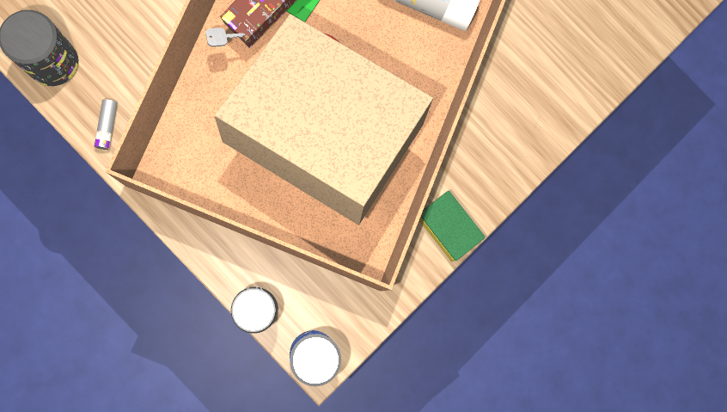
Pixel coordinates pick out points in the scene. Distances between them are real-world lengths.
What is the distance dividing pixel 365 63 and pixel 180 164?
0.323m

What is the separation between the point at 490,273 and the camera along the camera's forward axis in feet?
5.971

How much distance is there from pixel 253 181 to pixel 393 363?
847 millimetres

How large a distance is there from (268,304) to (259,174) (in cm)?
21.5

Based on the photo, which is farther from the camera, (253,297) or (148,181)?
(148,181)

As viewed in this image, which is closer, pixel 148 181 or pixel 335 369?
pixel 335 369

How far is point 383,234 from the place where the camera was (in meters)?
1.078

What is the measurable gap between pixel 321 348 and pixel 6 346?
1.088 metres

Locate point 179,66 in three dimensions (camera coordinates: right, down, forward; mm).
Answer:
(-267, -202, 1052)

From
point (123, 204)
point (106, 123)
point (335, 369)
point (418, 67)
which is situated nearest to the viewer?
point (335, 369)

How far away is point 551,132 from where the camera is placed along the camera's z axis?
3.701 ft

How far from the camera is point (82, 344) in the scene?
1700mm

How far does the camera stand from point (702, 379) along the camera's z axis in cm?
184.0

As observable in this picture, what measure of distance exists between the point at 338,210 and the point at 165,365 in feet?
3.107

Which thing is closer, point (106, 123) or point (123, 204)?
point (106, 123)

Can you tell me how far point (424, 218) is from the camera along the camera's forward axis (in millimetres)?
1059

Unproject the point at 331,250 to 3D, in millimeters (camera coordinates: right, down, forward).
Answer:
(-47, 66, 1067)

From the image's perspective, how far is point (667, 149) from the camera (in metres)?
1.910

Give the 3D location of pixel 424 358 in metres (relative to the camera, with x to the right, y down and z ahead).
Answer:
(0.150, 0.372, 1.776)

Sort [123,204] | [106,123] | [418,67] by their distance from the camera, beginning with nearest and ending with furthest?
[106,123]
[418,67]
[123,204]

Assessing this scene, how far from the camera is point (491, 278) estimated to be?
1.819 meters

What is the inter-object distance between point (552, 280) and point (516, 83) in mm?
831

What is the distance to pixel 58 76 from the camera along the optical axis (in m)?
1.026
